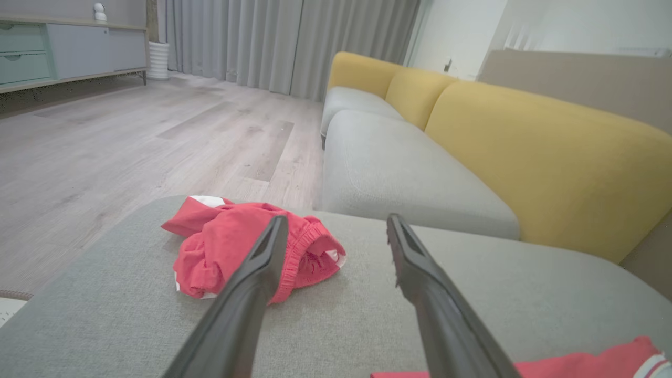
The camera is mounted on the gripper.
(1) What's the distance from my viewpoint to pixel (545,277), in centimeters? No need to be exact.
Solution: That's 44 cm.
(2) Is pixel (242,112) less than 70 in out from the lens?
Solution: No.
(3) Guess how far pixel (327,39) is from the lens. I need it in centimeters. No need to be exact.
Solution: Its depth is about 327 cm.
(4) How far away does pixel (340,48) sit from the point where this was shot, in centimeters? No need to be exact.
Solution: 333 cm or so.
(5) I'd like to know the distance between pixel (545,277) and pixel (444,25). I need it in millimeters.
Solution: About 2709 mm apart.
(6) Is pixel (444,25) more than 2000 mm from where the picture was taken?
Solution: Yes.
